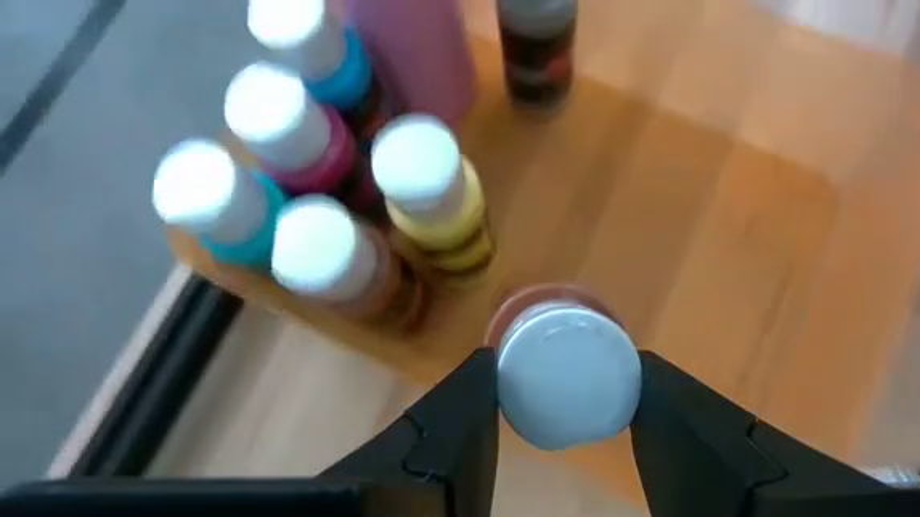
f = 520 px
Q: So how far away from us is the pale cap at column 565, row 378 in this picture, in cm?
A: The camera is separated from the pale cap at column 565, row 378 by 9.6 centimetres.
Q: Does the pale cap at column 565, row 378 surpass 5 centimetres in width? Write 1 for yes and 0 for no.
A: 0
